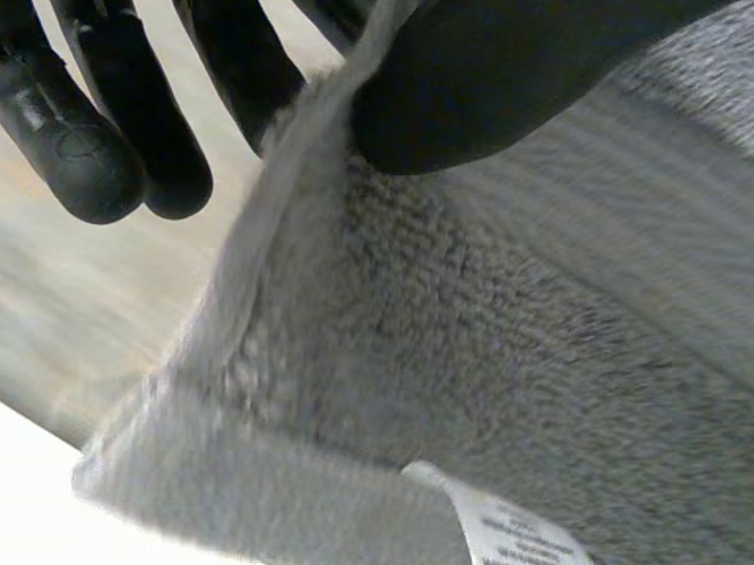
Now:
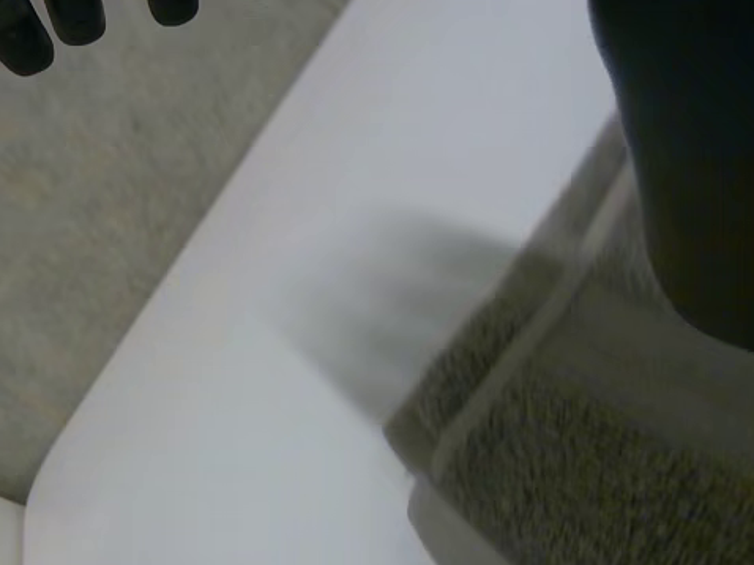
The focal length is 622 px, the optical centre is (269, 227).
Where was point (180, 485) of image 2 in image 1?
out of view
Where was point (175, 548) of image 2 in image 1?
out of view
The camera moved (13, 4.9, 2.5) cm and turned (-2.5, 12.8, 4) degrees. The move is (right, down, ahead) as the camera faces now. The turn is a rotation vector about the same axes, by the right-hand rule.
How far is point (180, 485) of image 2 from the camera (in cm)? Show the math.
Match in image 1: out of view, so can't triangulate
Estimated depth ~ 35.0 cm
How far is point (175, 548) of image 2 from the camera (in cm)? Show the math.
Match in image 1: out of view, so can't triangulate
Estimated depth ~ 31.6 cm
